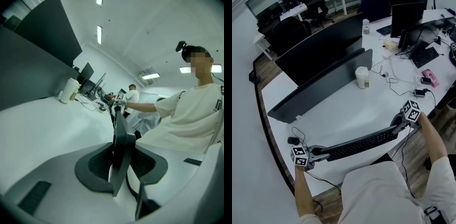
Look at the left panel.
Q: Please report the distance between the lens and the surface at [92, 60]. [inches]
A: 135.4
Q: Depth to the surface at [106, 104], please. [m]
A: 1.635
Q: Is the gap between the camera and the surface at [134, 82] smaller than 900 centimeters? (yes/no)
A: Yes.
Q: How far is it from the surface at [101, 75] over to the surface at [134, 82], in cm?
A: 235.8
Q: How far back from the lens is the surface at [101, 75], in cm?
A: 380.3
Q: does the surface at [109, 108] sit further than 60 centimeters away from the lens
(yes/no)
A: Yes.
